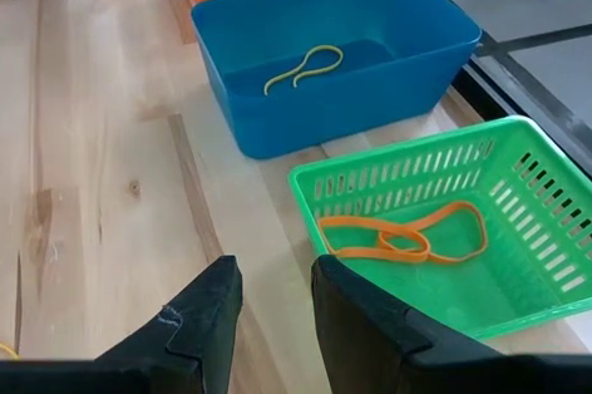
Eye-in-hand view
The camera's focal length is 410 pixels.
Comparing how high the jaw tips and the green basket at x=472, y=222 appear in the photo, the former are lower.
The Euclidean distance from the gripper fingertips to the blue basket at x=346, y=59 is 0.313 m.
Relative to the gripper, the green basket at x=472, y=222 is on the right.
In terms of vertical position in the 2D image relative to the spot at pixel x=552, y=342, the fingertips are further up.
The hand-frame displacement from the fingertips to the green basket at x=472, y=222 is 0.137 m to the right, 0.047 m down and 0.146 m forward.
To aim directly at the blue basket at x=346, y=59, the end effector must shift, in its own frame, up.
